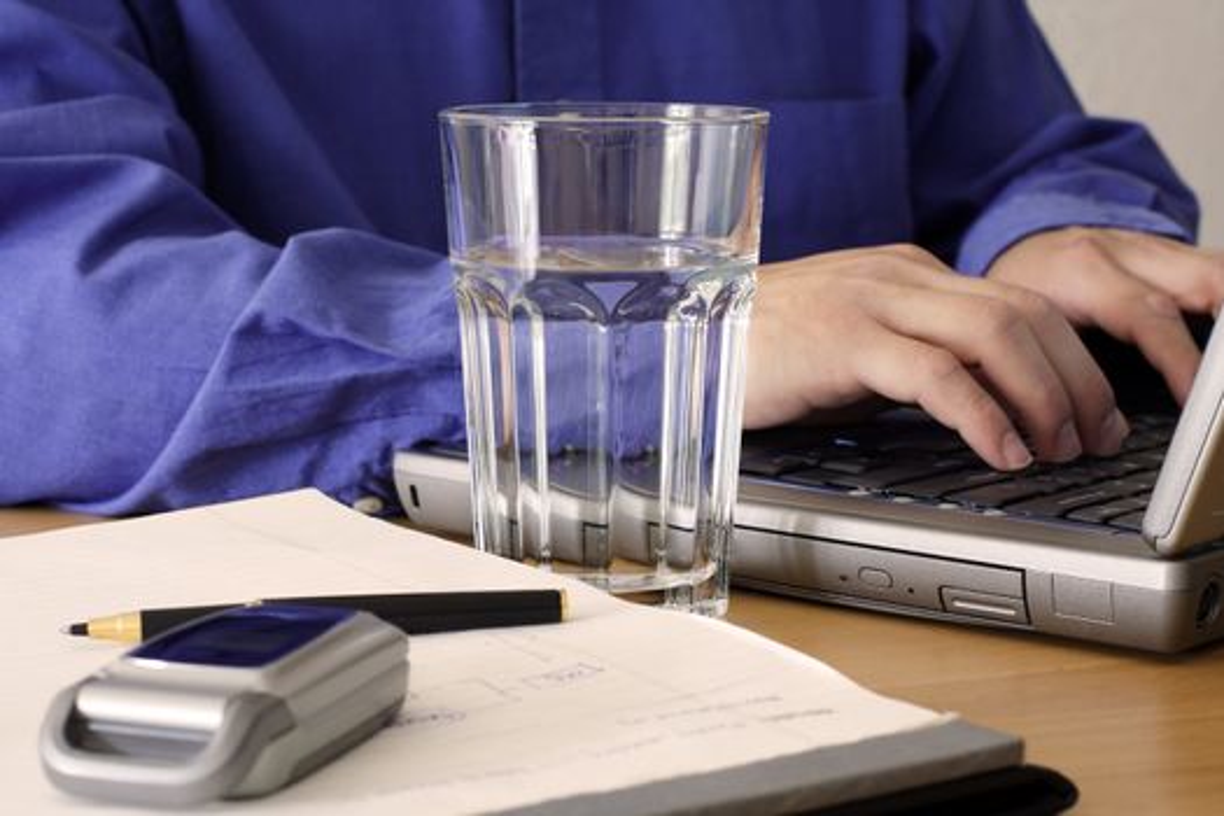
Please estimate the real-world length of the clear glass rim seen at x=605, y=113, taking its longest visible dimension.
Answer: 3.5 inches
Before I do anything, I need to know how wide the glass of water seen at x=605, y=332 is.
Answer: 3.0 inches
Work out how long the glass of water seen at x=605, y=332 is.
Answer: 5.3 inches
